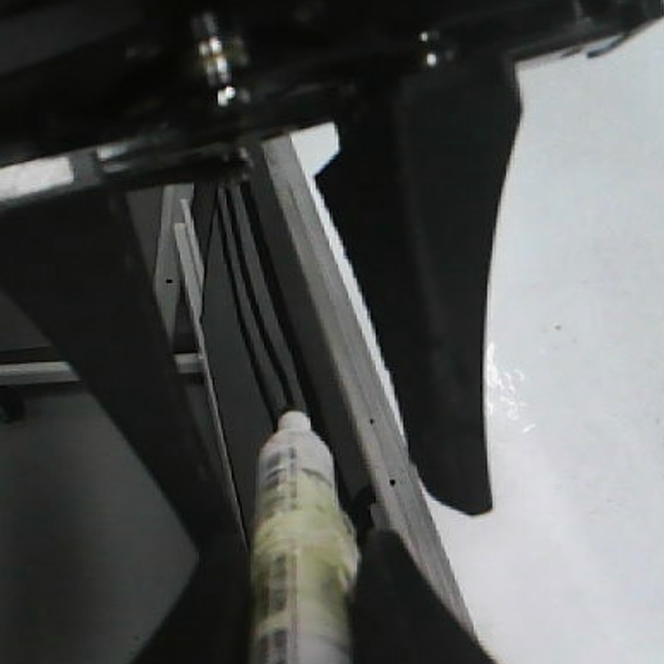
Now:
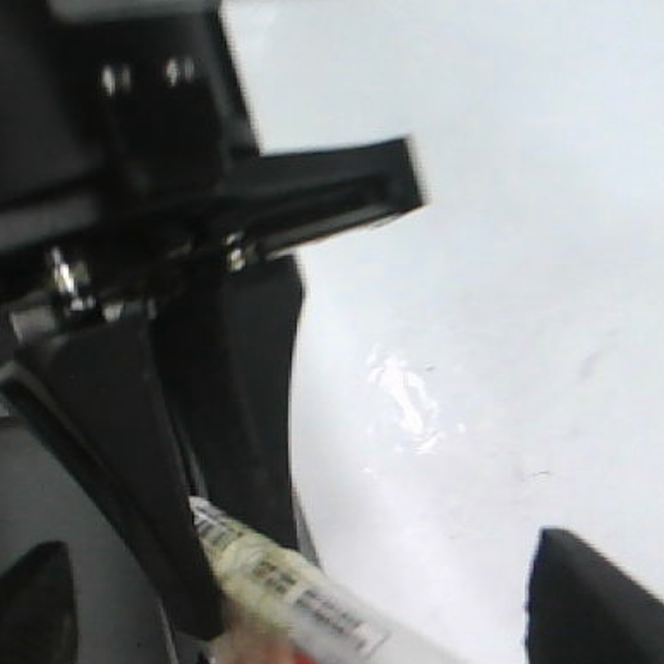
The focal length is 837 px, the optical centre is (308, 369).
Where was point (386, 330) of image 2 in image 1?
[508, 285]
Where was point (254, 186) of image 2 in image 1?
moved
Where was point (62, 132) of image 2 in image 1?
moved
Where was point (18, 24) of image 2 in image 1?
moved
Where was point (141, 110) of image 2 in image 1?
moved
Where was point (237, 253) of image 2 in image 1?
moved
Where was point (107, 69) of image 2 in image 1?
moved
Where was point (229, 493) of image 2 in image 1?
moved
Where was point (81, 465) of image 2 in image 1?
moved
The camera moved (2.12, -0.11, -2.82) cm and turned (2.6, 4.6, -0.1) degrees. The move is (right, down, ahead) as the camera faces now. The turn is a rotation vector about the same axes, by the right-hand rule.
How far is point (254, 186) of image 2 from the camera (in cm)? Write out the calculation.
Match in image 1: it moved, so can't triangulate
Depth by eye ≈ 15.6 cm
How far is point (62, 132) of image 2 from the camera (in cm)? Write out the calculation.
Match in image 1: it moved, so can't triangulate
Depth by eye ≈ 13.5 cm
